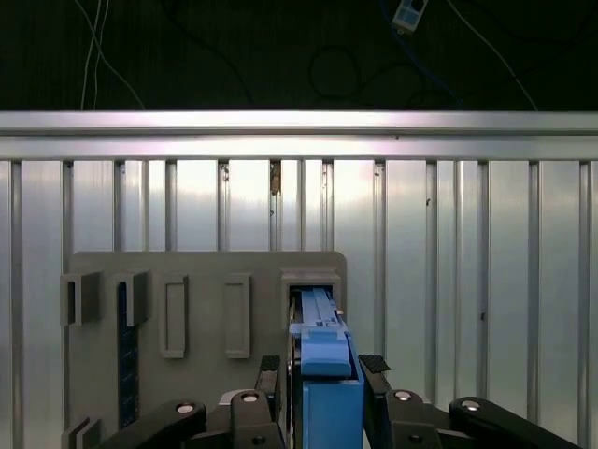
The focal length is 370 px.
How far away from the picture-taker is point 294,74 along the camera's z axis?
1.102m

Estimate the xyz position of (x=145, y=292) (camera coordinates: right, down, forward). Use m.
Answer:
(-0.111, 0.047, 0.272)

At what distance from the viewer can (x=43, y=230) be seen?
0.931ft

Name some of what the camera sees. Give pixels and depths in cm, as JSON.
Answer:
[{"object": "holder", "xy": [206, 280], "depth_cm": 27.5}, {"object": "ribbed aluminium table", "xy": [467, 280], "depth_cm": 28.5}]

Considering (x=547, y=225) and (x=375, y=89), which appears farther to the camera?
(x=375, y=89)

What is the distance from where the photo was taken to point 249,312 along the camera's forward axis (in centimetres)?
26.7

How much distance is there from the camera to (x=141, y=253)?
0.276 meters

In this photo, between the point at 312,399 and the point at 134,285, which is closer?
the point at 312,399

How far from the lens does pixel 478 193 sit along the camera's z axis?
286 mm

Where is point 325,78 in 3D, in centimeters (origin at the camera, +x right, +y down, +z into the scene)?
(8.6, -44.8, 110.2)

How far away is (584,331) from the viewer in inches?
11.22

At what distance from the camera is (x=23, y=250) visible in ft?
0.929

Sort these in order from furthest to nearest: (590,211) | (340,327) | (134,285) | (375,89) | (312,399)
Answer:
(375,89) > (590,211) > (134,285) > (340,327) > (312,399)

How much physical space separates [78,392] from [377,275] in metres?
0.244

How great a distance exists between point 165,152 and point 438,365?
0.874ft

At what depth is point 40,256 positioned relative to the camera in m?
0.284

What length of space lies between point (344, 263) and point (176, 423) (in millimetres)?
193

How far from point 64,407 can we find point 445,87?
3.843ft
